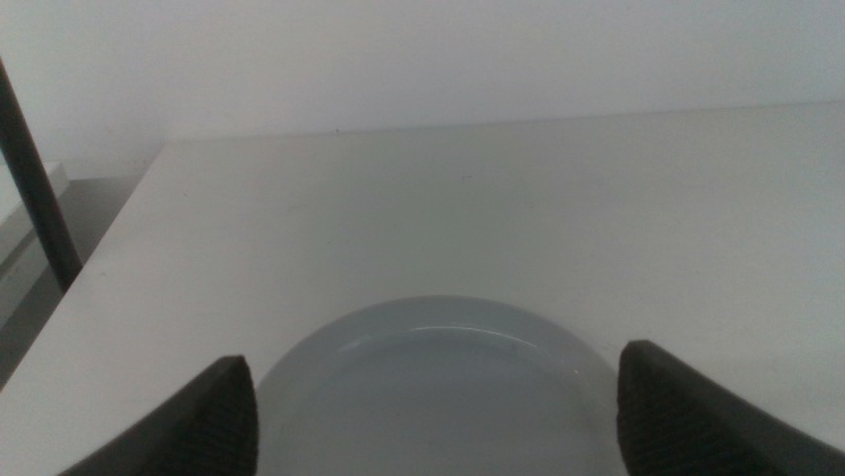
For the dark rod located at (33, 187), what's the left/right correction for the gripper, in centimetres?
Left by 26 cm
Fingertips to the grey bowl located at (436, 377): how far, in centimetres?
21 cm
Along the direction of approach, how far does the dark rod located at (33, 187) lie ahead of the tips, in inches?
11 in
